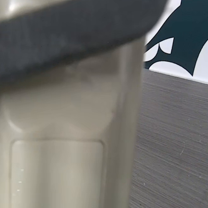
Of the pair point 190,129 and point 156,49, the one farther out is point 156,49.
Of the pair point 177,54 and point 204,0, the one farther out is point 177,54.
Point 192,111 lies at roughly 46.4 cm from the camera.
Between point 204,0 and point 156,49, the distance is 12.6 cm.
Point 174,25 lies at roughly 52.4 cm from the camera.
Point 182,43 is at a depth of 53.3 cm.
